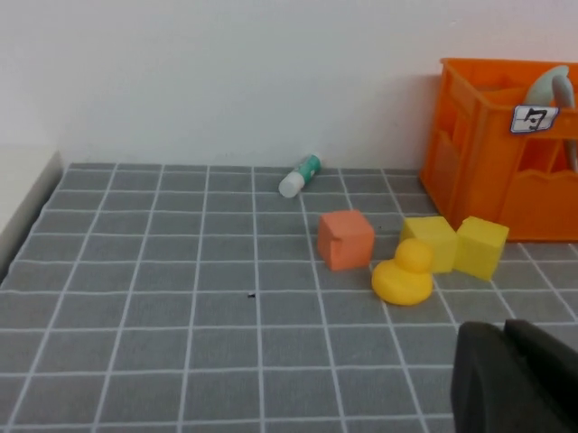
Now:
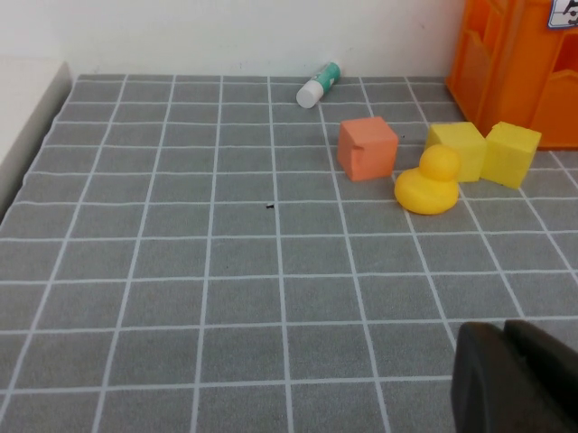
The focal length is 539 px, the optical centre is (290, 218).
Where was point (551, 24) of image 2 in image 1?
[513, 130]
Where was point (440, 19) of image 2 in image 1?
[412, 118]
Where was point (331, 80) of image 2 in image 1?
[312, 172]
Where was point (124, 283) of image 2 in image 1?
[103, 376]
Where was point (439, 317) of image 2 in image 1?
[415, 412]
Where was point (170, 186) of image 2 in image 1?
[154, 274]
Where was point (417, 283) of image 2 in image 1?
[394, 377]
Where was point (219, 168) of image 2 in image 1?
[203, 256]
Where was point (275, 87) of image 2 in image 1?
[259, 177]
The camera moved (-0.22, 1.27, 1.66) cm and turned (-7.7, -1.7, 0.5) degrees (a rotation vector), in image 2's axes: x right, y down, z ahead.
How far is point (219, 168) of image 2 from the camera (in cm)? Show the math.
Match in image 1: (203, 256)
Lens distortion: small
Without the rotation = (203, 256) rotated by (7.7, 1.7, -0.5) degrees = (219, 184)
Parallax in y = 184 - 168 = 16 px
Pixels from centre = 184 - 218 = -34 px
Depth = (focal length * move down - pixels from centre * move ahead) / parallax = (539 * 1.27 - (-34) * 1.66) / 16 = (684.53 - (-56.44)) / 16 = 740.97 / 16 = 46.3 cm
